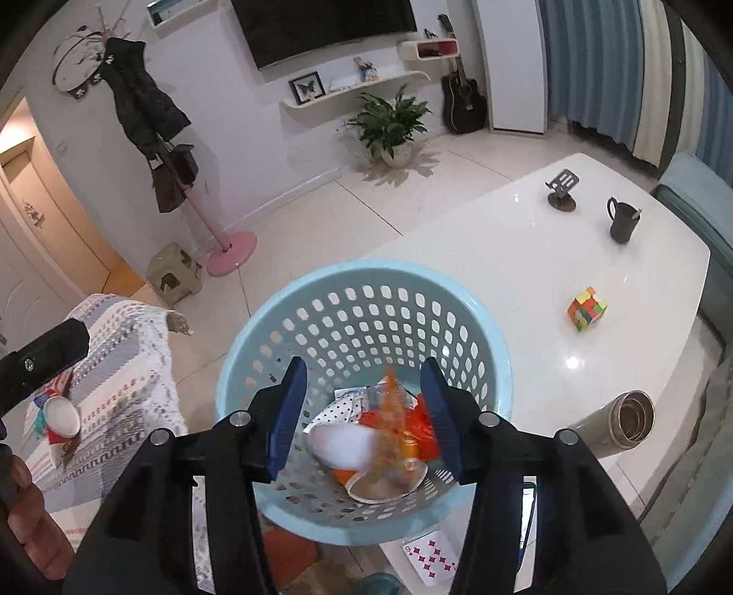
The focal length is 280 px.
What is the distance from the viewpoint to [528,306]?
0.49 metres

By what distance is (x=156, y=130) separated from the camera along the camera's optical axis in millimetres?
794

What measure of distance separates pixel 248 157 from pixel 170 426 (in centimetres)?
167.6

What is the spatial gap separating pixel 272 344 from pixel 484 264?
46.7 cm

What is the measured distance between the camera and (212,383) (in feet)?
3.48

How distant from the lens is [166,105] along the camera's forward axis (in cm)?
76.6

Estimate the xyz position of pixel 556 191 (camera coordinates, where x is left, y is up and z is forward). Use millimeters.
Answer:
(-518, 291, 602)

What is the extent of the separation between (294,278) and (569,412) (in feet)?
3.90

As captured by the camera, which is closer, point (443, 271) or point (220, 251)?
point (443, 271)

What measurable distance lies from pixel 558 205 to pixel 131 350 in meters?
0.93

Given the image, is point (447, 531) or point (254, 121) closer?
point (447, 531)

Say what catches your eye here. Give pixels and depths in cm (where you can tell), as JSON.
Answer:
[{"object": "light blue perforated basket", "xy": [367, 283], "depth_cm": 30.8}, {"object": "white table", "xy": [504, 237], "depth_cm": 60.4}, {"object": "colour cube", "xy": [587, 308], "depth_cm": 39.7}, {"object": "orange wrapper", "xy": [392, 412]}, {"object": "black mug", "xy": [621, 221]}, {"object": "steel flask", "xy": [614, 424]}]

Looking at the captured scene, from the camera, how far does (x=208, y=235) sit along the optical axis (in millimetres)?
1610

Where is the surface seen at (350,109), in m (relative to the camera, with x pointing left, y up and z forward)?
(0.100, 1.203, 1.511)

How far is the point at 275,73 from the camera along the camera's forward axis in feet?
3.80

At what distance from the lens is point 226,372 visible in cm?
25.2

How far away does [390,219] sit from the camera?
4.531ft

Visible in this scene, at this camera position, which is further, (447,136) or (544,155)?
(447,136)
